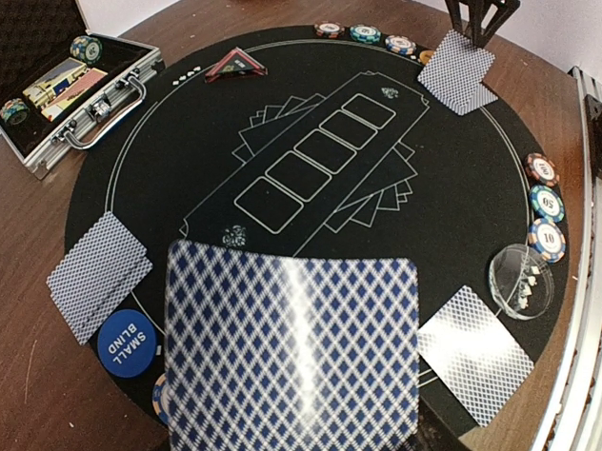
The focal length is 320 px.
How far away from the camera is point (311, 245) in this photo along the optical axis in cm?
22.6

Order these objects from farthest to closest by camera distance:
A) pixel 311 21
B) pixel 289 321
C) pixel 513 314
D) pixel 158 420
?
pixel 311 21 > pixel 513 314 > pixel 158 420 > pixel 289 321

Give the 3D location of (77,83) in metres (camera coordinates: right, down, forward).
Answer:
(-0.284, -0.183, 0.313)

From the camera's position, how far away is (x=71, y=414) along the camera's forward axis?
0.165 metres

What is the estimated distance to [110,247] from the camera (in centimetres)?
22.7

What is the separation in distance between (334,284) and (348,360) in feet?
0.056

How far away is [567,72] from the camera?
0.397m

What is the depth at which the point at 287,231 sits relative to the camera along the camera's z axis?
9.13 inches

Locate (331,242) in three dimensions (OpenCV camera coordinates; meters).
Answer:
(0.021, 0.012, 0.227)

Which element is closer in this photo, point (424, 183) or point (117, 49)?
point (424, 183)

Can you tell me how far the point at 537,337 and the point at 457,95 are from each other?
25.7cm

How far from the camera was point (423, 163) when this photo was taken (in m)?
0.262

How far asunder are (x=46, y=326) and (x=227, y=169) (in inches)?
8.08

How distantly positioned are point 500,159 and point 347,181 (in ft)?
0.527

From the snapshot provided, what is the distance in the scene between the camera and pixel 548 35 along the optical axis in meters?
0.379

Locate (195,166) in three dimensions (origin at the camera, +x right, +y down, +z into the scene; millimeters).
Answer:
(-91, -51, 264)

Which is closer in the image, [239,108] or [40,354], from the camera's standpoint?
[40,354]

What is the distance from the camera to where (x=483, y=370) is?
0.177 metres

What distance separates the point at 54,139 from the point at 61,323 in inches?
7.60

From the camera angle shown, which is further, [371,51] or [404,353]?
[371,51]

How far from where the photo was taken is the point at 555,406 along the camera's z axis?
6.25 inches

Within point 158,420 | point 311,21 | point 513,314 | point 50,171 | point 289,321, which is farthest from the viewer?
point 311,21

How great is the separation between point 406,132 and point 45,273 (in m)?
0.353
